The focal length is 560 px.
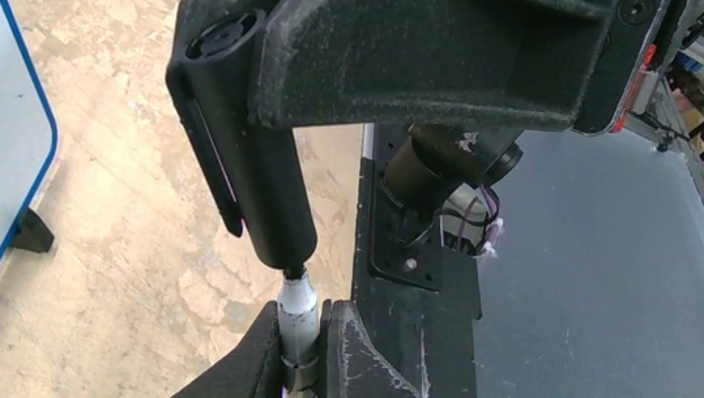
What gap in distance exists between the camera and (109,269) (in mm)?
370

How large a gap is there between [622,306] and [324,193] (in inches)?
13.68

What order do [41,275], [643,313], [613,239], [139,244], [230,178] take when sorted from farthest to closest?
[613,239], [643,313], [139,244], [41,275], [230,178]

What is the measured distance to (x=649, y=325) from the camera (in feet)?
1.962

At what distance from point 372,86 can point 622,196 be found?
2.397ft

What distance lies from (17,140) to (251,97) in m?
0.317

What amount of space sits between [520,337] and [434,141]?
197 millimetres

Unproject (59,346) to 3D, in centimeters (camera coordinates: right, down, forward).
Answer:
(-17.5, 8.8, 32.9)

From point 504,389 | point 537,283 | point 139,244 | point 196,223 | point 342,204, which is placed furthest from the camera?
point 537,283

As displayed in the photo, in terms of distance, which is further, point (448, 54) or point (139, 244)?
point (139, 244)

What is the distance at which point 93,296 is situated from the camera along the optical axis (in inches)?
13.94

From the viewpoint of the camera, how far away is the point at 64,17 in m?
0.478

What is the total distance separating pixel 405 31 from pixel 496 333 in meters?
0.444

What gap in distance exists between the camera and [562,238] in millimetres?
613

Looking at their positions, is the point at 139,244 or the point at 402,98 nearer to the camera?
the point at 402,98

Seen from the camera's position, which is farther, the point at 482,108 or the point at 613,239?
the point at 613,239

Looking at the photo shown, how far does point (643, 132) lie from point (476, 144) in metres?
0.573

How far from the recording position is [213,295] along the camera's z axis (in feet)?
1.291

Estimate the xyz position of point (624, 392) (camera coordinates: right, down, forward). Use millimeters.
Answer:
(257, 182, 522)

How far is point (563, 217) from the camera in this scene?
2.098 ft

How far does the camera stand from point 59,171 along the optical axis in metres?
0.393

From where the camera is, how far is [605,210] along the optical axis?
690 millimetres

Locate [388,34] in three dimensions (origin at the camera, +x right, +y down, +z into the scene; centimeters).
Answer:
(0.5, -2.4, 8.3)
